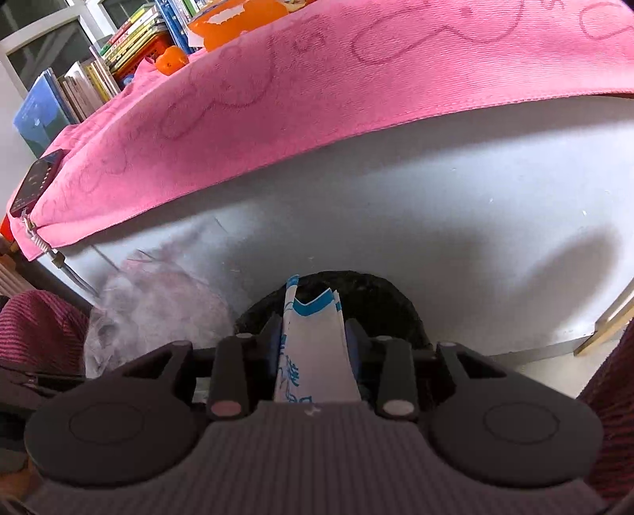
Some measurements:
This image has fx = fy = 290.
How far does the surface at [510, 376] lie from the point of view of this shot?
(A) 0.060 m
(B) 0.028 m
A

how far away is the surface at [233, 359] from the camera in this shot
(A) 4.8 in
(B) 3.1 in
B

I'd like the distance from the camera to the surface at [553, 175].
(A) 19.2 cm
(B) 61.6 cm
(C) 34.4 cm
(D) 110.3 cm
A

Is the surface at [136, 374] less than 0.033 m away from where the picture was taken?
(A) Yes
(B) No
B

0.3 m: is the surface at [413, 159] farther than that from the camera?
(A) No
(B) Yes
A

